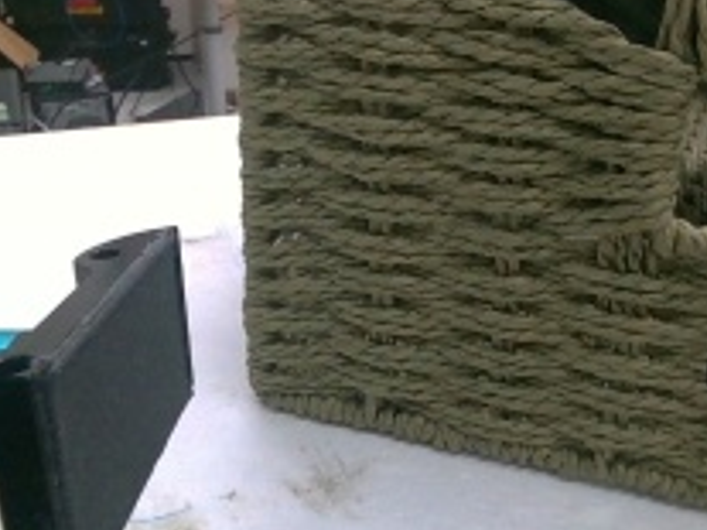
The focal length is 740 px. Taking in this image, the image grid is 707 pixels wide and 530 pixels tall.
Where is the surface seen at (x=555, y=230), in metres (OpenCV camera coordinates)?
(0.043, -0.007, 0.156)

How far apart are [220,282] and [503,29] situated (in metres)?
0.157

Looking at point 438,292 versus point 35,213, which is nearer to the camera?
point 438,292

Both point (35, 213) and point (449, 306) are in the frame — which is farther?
point (35, 213)

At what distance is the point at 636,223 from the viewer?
14.9 cm

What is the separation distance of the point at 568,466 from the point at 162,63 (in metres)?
2.764

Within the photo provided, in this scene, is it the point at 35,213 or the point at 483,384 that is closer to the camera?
the point at 483,384

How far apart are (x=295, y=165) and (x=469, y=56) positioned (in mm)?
48

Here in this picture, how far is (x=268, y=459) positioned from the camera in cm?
19.1

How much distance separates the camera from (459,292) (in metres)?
0.170

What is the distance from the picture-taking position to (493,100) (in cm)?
14.8

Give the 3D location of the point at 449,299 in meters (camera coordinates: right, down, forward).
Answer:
(0.022, 0.008, 0.172)

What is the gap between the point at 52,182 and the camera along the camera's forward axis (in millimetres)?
357

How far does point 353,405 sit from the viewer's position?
196 mm

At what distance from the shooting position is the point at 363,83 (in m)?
0.156

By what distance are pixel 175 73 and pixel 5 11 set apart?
588 mm

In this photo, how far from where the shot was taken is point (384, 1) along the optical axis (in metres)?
0.147

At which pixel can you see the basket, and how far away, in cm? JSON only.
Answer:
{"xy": [466, 200], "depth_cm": 16.0}
